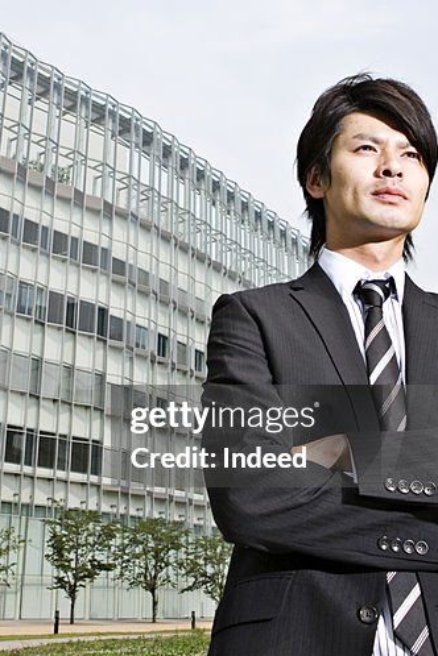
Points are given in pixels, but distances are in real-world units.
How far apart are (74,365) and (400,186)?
1717 inches

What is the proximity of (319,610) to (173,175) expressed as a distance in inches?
2000

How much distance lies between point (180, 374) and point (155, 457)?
155 feet

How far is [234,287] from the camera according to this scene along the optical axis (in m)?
52.4

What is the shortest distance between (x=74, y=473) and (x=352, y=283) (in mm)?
43551

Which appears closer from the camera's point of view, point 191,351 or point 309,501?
point 309,501

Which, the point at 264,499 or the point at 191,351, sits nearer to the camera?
the point at 264,499

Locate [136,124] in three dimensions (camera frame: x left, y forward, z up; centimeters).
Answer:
(457, 5009, 1126)

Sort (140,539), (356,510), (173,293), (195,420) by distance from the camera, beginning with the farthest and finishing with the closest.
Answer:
1. (173,293)
2. (140,539)
3. (195,420)
4. (356,510)

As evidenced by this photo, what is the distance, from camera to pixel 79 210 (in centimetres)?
4657

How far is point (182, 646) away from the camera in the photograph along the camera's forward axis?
71.0 feet

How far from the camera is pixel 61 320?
44.9 metres

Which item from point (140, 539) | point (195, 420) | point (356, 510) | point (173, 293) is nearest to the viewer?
point (356, 510)

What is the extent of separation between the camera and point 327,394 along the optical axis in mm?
2004

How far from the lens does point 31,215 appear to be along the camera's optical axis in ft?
146

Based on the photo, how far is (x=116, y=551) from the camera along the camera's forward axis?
42.8 meters

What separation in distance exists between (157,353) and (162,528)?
34.1 feet

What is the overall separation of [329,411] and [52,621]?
139ft

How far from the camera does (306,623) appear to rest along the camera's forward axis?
1804 mm

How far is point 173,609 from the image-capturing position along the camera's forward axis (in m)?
50.1

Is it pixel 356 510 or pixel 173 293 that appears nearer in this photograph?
pixel 356 510

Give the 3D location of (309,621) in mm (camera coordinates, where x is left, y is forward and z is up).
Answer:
(-167, 1804, -539)

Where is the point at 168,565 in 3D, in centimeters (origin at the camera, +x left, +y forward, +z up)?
(233, 4372, -1070)
